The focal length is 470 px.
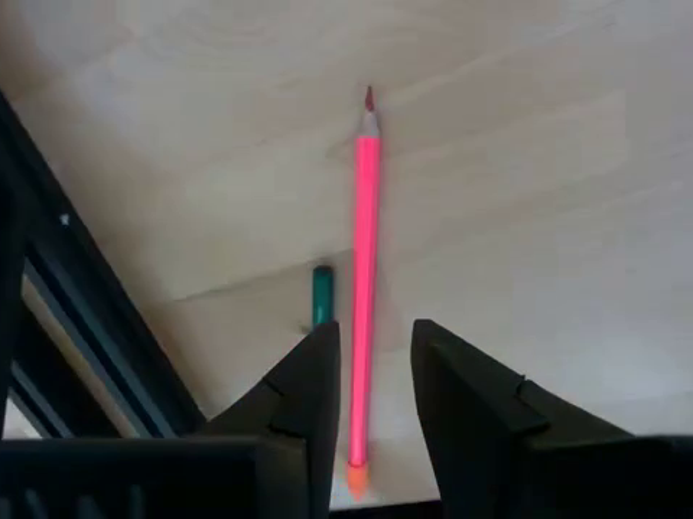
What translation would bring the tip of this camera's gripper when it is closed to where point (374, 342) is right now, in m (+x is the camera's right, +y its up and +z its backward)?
(0.006, -0.015, -0.088)

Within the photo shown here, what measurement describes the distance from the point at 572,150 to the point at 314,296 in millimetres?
105

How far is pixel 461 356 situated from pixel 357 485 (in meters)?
0.182

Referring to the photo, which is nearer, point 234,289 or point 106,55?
point 106,55

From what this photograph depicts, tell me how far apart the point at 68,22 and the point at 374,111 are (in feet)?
0.362

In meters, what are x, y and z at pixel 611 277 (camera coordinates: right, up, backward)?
(0.094, -0.006, -0.169)

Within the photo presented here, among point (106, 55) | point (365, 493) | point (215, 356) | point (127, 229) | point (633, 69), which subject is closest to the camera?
point (633, 69)

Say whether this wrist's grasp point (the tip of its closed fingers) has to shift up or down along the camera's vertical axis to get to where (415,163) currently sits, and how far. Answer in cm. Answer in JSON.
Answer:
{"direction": "up", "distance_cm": 5.3}

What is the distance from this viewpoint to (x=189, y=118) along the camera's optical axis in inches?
6.54

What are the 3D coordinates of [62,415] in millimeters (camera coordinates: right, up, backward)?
(-130, -72, -207)

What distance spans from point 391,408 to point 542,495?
169 millimetres

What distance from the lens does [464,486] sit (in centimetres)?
7.3

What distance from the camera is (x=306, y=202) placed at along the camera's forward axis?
0.174 meters

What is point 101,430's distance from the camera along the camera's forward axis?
0.221 meters

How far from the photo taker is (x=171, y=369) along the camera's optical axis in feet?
0.713

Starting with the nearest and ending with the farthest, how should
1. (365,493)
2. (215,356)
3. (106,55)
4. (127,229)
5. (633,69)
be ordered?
(633,69)
(106,55)
(127,229)
(215,356)
(365,493)

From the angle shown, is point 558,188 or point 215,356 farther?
point 215,356

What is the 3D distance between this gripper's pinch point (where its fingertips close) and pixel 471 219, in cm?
7.7

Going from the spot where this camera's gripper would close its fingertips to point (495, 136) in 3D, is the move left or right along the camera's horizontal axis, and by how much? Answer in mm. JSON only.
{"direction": "right", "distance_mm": 42}

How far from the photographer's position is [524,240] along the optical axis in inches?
6.61

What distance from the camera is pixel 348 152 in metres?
0.163

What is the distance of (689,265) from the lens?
0.163m

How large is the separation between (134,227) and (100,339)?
51 millimetres

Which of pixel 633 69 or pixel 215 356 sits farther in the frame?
pixel 215 356

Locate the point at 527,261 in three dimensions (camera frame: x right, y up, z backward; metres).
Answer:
(0.065, -0.001, -0.171)

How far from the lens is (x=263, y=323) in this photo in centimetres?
20.2
